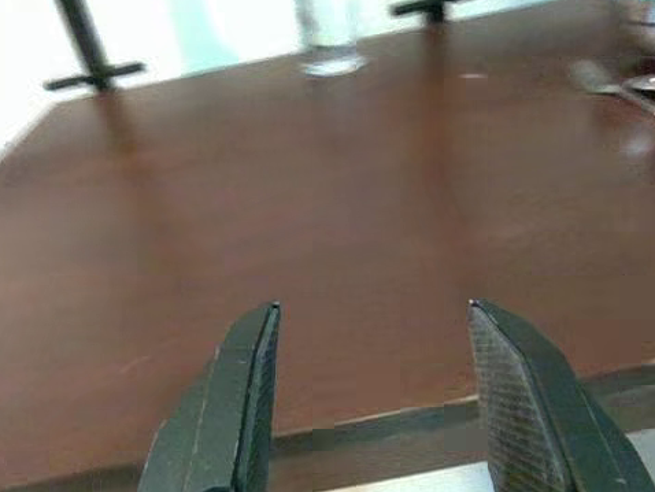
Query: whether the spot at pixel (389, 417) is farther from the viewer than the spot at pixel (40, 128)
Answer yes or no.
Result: No
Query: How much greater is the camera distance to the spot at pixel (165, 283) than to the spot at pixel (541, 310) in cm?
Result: 7.9
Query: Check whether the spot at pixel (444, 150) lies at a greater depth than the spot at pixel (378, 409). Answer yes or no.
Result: Yes
